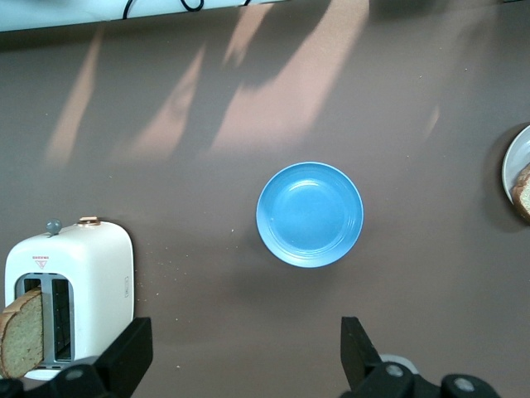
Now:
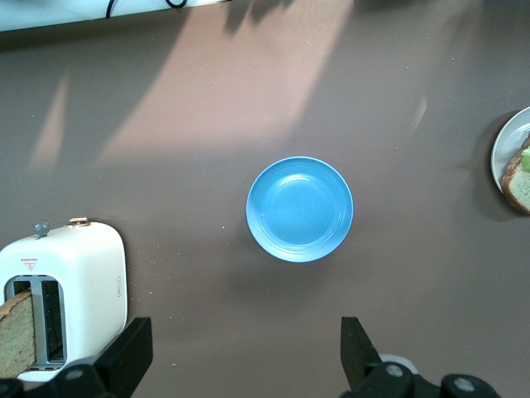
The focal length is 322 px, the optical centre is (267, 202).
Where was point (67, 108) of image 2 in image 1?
[80, 107]
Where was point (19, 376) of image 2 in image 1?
[26, 374]
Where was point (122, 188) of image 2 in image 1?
[133, 188]
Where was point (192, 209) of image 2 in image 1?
[202, 211]
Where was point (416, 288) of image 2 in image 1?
[424, 297]
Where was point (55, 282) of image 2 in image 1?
[66, 280]
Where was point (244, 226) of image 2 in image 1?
[254, 230]
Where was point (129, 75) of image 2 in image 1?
[143, 76]
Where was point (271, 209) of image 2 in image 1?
[281, 213]
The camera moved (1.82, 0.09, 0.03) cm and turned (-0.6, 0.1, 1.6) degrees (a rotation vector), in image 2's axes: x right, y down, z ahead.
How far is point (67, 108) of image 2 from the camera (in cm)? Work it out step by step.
Same point in image 1: (80, 107)
Lens distortion: small
Without the rotation = (80, 107) rotated by (0.6, -0.1, -1.6) degrees = (76, 109)
Disparity in x = 76 − 67 = 9 px, too small to triangulate
Depth by eye ≈ 61.0 cm
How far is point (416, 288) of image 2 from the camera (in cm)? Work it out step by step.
Same point in image 1: (424, 297)
Lens distortion: small
Without the rotation = (424, 297) rotated by (0.6, -0.1, -1.6) degrees = (425, 289)
Disparity in x = 425 − 416 = 9 px, too small to triangulate
Depth by eye ≈ 63.5 cm
